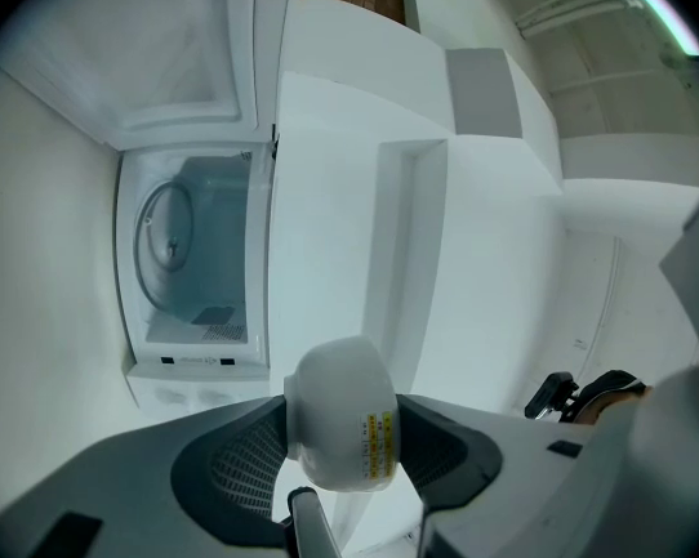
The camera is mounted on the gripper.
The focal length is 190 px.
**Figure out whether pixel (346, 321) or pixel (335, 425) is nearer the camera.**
pixel (335, 425)

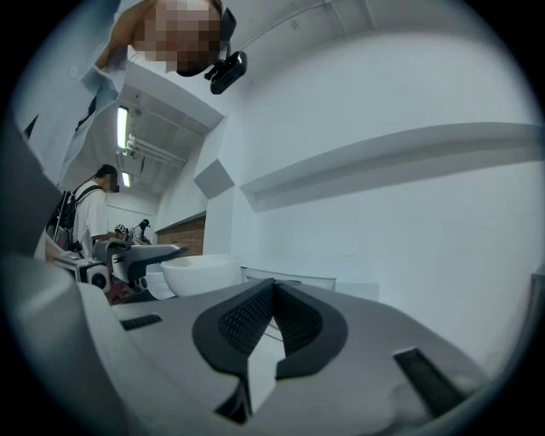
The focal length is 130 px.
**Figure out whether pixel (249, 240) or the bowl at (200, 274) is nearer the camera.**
bowl at (200, 274)

